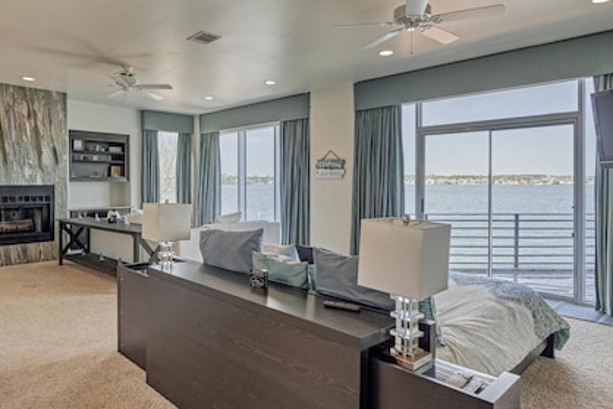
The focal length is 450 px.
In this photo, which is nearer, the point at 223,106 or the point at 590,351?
the point at 590,351

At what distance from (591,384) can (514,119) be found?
3.22 metres

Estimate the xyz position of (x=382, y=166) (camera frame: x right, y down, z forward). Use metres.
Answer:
(1.04, -0.55, 6.35)

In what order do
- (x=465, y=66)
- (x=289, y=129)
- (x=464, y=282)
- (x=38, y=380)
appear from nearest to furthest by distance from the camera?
(x=38, y=380), (x=464, y=282), (x=465, y=66), (x=289, y=129)

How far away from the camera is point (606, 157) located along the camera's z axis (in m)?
4.26

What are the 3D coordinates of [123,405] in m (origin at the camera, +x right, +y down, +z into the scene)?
(-1.14, 1.24, 2.77)

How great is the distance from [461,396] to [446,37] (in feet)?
9.76

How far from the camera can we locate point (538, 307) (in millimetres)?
3437

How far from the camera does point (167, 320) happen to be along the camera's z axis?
284cm

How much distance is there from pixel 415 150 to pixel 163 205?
164 inches

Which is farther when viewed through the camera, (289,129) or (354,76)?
(289,129)

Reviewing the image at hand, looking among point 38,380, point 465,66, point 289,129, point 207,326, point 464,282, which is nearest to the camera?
point 207,326

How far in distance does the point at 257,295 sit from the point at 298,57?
11.8 feet

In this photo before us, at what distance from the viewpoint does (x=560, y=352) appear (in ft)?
12.4

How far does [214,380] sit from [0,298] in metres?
3.90

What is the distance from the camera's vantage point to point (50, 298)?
5.01m

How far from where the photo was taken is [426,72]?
584 centimetres

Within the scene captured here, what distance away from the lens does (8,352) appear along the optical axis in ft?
11.4

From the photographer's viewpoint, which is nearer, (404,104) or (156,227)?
(156,227)

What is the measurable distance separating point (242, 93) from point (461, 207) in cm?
378

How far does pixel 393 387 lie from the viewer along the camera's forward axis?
1.76 m

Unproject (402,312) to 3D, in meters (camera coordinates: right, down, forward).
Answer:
(0.37, 0.42, 1.81)

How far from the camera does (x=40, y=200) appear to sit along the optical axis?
7.06 m
